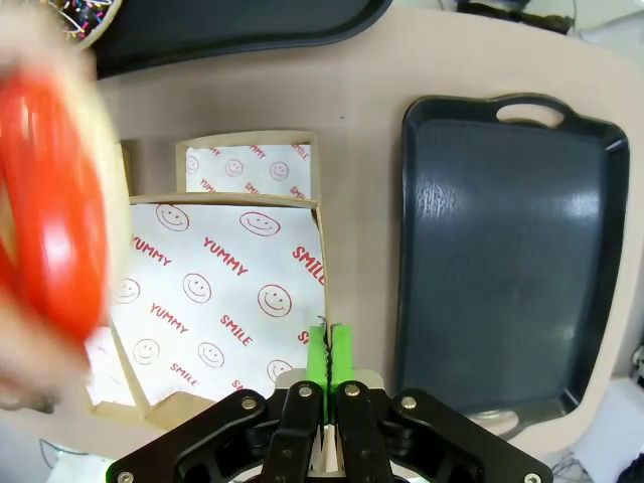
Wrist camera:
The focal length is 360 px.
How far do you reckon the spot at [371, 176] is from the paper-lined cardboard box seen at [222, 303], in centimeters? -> 22.7 centimeters
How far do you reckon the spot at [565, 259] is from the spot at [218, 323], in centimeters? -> 38.8 centimeters
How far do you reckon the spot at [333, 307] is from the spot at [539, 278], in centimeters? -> 24.1 centimeters
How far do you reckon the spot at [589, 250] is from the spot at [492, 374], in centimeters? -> 19.5 centimeters
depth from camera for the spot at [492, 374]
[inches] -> 15.7 inches
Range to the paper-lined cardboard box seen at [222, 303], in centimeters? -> 16.5 centimeters
